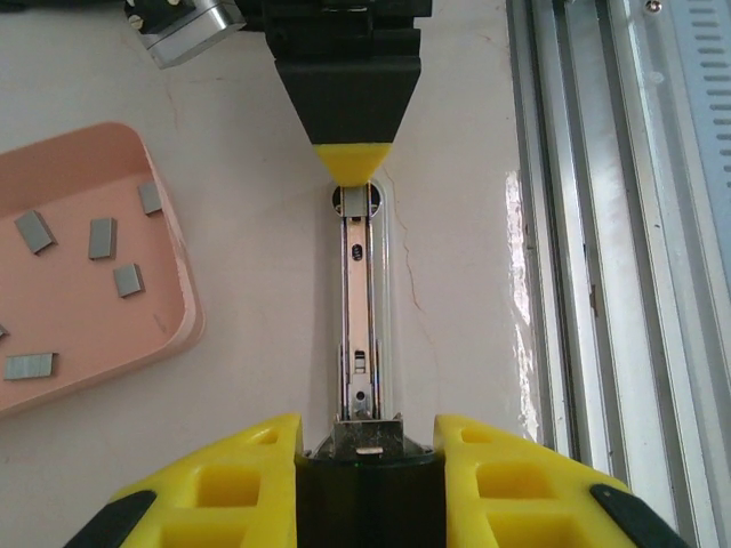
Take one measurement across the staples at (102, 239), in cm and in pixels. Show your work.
Real size ~ 2.4 cm
Edge pixels: (102, 218), (102, 258)
Size in pixels = 258 - 218 = 40 px
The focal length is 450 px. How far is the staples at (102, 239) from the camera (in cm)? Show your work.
Distance from the camera = focal length * real size / size in pixels = 450 * 2.4 / 40 = 27.0 cm
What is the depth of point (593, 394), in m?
0.239
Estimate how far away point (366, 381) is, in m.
0.214
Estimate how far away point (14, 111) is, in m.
0.291
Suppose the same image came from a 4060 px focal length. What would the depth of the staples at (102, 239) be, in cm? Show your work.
Distance from the camera = focal length * real size / size in pixels = 4060 * 2.4 / 40 = 243.6 cm
